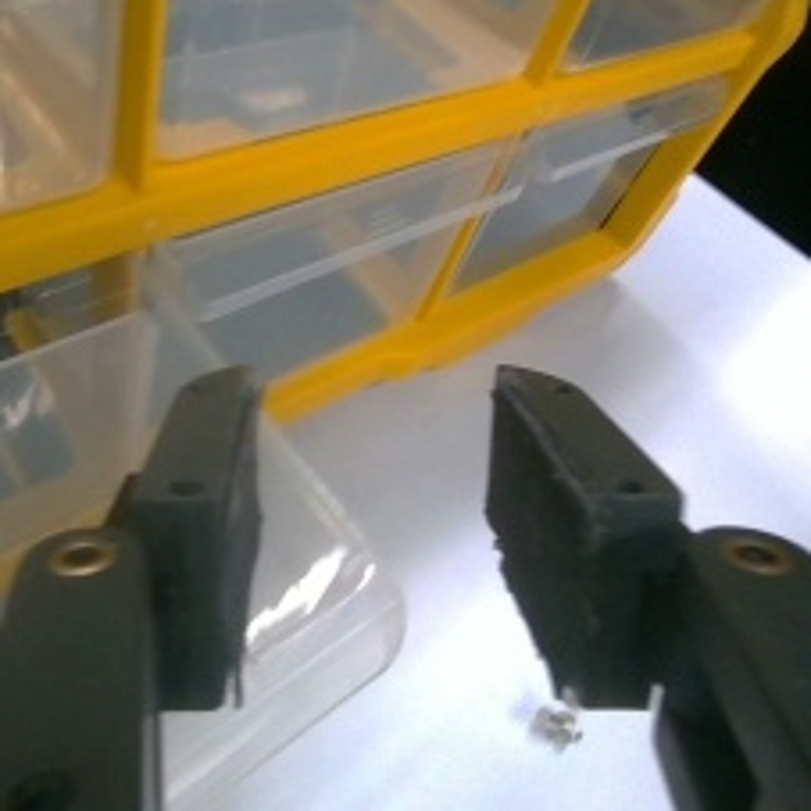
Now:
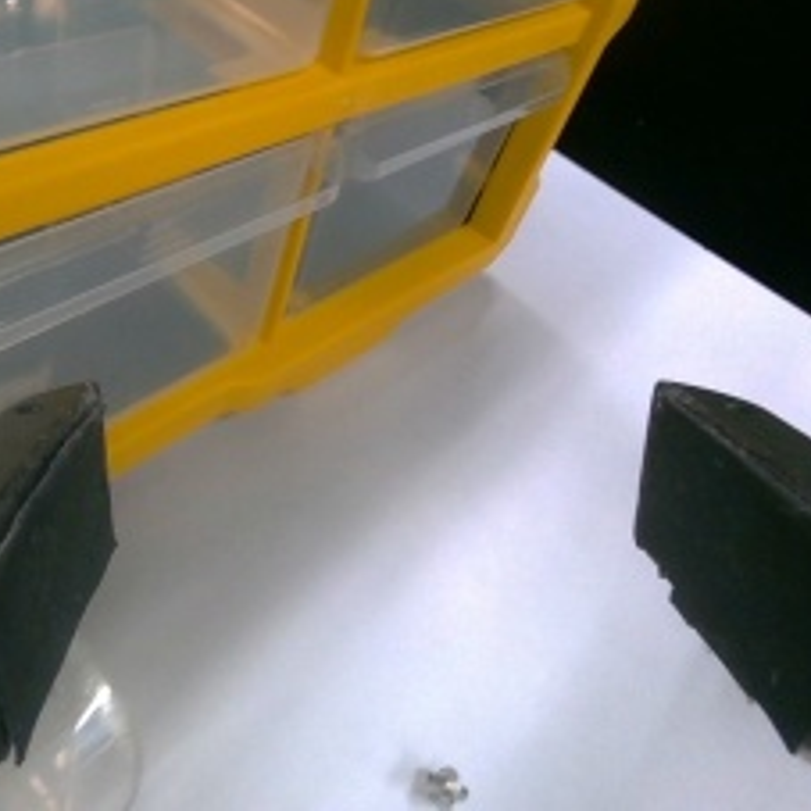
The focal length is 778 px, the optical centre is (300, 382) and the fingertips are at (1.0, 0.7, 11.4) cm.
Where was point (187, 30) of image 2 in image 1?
[401, 38]
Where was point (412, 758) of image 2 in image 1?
[533, 700]
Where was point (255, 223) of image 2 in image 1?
[458, 212]
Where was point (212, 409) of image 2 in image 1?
[369, 375]
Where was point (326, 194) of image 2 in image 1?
[512, 192]
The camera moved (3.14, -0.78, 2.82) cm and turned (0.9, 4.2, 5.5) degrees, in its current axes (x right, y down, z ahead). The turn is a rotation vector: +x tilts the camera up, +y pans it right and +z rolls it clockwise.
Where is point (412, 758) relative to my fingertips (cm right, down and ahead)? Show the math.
In image 1: (533, 700)
Lens distortion: small
Corrected for the turn = (533, 700) rotated by (-0.9, -4.2, -5.5) degrees = (503, 687)
Disparity in x = 503 - 412 = 91 px
Pixels from centre = 503 - 300 = 203 px
Depth = (focal length * move right - pixels from centre * move ahead) / disparity = (778 * 3.14 - 203 * 2.82) / 91 = (2442.92 - 572.46) / 91 = 1870.46 / 91 = 20.6 cm
Right of the camera = (x - centre x) * depth / focal length = (412 - 300) * 20.6 / 778 = 3.0 cm
Down from the camera = (y - centre y) * depth / focal length = (758 - 382) * 20.6 / 778 = 10.0 cm
Offset = (right, down, depth) - fingertips = (3.0, 10.0, 20.6) - (1.0, 0.7, 11.4) = (2.0, 9.3, 9.2) cm
Between the fingers? no
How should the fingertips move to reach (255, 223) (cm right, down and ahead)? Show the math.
In image 1: (458, 212)
Lens distortion: small
Corrected for the turn = (458, 212) rotated by (-0.9, -4.2, -5.5) degrees = (383, 215)
Disparity in x = 383 - 255 = 128 px
Pixels from centre = 383 - 300 = 83 px
Depth = (focal length * move right - pixels from centre * move ahead) / disparity = (778 * 3.14 - 83 * 2.82) / 128 = (2442.92 - 234.06) / 128 = 2208.86 / 128 = 17.3 cm
Right of the camera = (x - centre x) * depth / focal length = (255 - 300) * 17.3 / 778 = -1.0 cm
Down from the camera = (y - centre y) * depth / focal length = (223 - 382) * 17.3 / 778 = -3.5 cm
Offset = (right, down, depth) - fingertips = (-1.0, -3.5, 17.3) - (1.0, 0.7, 11.4) = (-2.0, -4.2, 5.9) cm
Between the fingers? no
